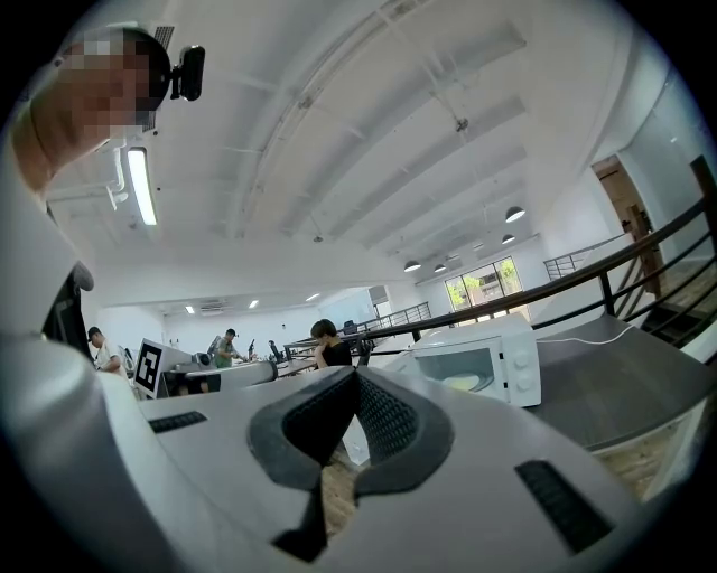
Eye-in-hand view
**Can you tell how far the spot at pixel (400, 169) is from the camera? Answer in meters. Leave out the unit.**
3.195

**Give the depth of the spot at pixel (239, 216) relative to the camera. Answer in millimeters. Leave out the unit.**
2829

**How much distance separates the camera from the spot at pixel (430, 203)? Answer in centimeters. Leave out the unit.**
434.6

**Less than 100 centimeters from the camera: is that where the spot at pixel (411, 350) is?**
yes

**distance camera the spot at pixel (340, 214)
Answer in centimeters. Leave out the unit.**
424.6

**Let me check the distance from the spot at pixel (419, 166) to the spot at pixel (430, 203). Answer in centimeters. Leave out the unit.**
145.6

